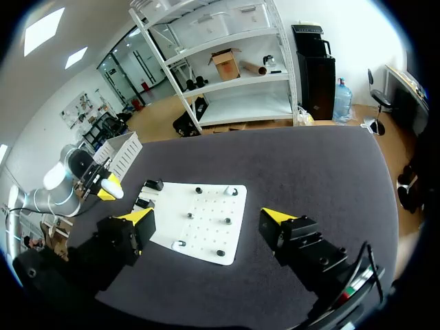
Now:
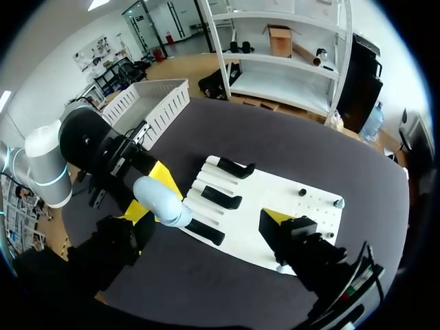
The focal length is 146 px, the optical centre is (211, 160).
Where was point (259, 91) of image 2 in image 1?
[226, 117]
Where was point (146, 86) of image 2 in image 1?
[118, 140]
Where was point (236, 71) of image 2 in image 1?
[202, 105]
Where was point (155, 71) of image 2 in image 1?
[136, 121]
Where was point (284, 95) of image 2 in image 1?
[249, 113]
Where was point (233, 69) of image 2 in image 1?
[198, 104]
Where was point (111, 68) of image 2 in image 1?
[96, 124]
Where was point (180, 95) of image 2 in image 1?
[132, 145]
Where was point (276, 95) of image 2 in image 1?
[241, 116]
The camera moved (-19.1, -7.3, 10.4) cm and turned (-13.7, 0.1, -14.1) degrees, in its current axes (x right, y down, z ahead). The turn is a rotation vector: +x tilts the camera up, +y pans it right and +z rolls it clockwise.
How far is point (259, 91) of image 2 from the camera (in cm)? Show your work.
Same point in image 1: (226, 117)
Lens distortion: too large to triangulate
Estimated depth ≈ 131.9 cm
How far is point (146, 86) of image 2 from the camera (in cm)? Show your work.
Same point in image 1: (118, 140)
Lens distortion: too large to triangulate
Estimated depth ≈ 48.7 cm
